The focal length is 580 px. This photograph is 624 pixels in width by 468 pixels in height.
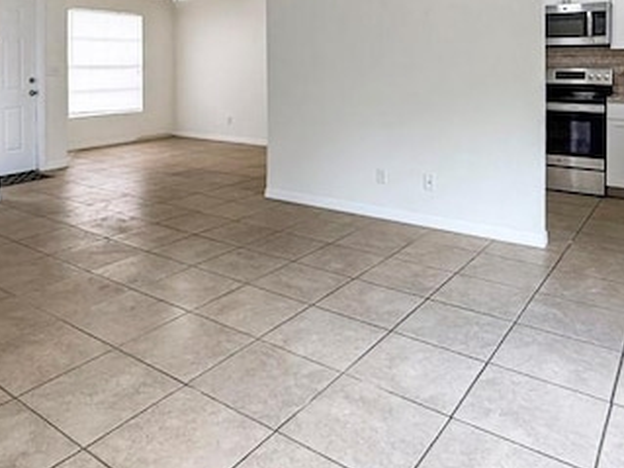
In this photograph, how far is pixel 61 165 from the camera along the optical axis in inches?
289

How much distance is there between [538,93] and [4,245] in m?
3.96

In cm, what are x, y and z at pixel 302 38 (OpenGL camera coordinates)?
(-10, 178, -518)

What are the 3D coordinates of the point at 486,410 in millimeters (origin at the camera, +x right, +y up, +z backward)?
(646, -653, -2276)

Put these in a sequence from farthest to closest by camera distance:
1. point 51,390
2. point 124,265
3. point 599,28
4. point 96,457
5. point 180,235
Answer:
point 599,28 → point 180,235 → point 124,265 → point 51,390 → point 96,457

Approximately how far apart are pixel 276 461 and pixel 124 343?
3.60 feet

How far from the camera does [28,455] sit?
1.94m

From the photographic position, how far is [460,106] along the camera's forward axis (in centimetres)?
445

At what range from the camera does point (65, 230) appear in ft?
15.1

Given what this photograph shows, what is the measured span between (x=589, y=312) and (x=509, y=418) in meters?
1.24

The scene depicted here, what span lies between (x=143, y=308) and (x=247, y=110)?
6.89m

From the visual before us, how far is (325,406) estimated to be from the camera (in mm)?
2268

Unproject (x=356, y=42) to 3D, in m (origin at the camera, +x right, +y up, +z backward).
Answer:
(0.37, 1.63, -4.87)

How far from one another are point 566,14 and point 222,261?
4.44 metres

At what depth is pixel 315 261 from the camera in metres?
3.94

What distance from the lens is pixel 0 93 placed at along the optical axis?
6586mm

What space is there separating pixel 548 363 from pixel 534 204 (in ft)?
6.22

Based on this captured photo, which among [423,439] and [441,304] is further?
[441,304]

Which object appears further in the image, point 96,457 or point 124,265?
point 124,265

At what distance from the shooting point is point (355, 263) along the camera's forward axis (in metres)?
3.92

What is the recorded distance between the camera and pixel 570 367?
103 inches

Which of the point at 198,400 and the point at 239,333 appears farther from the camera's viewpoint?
the point at 239,333

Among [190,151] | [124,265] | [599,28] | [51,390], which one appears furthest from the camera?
[190,151]
